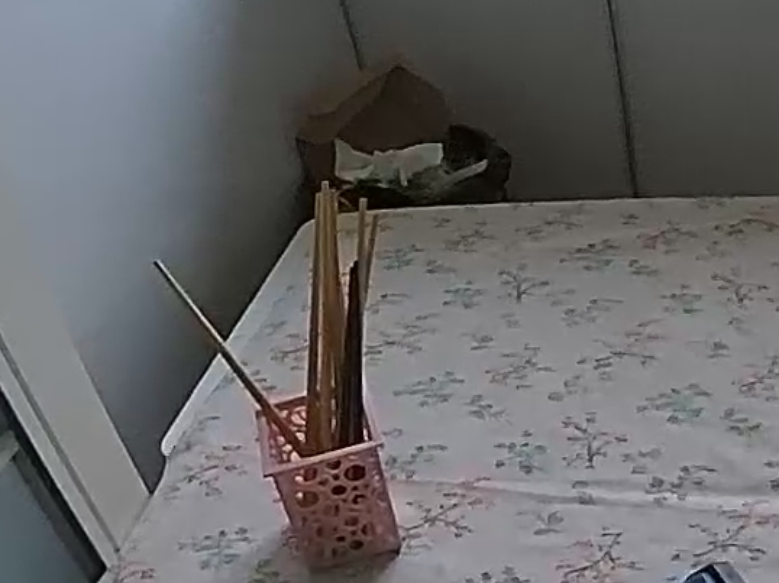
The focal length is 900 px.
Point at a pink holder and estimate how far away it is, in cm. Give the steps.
Pixel: (335, 498)
Edge pixels: (280, 497), (384, 472)
Apparent size = sqrt((384 - 280)^2 + (497 - 472)^2) = 107 px
True size: about 6.8 cm
Depth = focal length * true size / apparent size = 900 * 6.8 / 107 = 57.2 cm
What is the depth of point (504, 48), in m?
1.226
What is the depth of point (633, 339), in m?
0.706
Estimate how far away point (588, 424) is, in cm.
64.6
